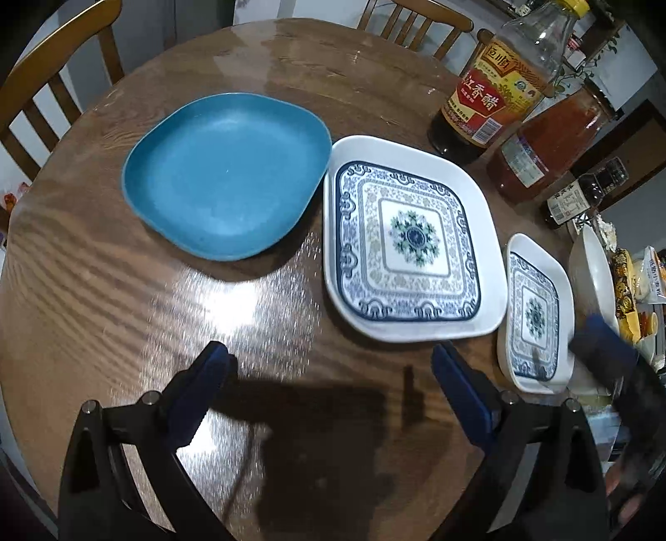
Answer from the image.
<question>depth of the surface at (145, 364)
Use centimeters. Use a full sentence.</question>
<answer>Looking through the camera, the surface at (145, 364) is about 10.6 centimeters away.</answer>
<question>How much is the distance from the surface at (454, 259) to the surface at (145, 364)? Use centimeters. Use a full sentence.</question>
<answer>The Euclidean distance from the surface at (454, 259) to the surface at (145, 364) measures 21.8 centimeters.</answer>
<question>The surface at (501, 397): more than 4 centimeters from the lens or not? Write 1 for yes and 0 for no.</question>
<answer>1</answer>
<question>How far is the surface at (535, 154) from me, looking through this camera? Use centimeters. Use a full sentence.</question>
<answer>From where the picture was taken, the surface at (535, 154) is about 17.2 centimeters away.</answer>
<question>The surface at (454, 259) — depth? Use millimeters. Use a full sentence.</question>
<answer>The estimated depth of the surface at (454, 259) from the camera is 179 millimeters.</answer>
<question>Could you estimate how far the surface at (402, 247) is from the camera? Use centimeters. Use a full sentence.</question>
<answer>The distance from the camera to the surface at (402, 247) is 16.8 centimeters.</answer>
